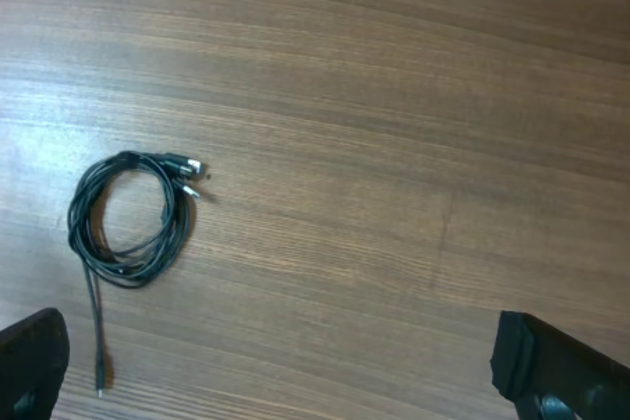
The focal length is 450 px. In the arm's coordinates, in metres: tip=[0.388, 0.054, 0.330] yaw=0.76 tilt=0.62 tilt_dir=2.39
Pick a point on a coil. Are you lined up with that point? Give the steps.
Coil: at (77, 225)
Where the gripper would land if lowered straight down: (304, 271)
Offset right in the picture: about -0.220 m
Offset up in the picture: about 0.041 m
Picture right, in the arm's axes = (cos(yaw), sin(yaw)) = (cos(0.76), sin(0.76)) = (0.725, 0.689)
Picture up, in the arm's axes = (-sin(yaw), cos(yaw)) = (-0.689, 0.725)
Move = offset right * picture right + offset up * picture up = -0.220 * (0.725, 0.689) + 0.041 * (-0.689, 0.725) = (-0.188, -0.122) m
Goal = tip + move = (0.388, 0.054) + (-0.188, -0.122) = (0.200, -0.068) m
Distance to move = sqrt((-0.188)^2 + (-0.122)^2) = 0.224 m
Lined up (within 0.02 m)? 0.224 >= 0.02, so no
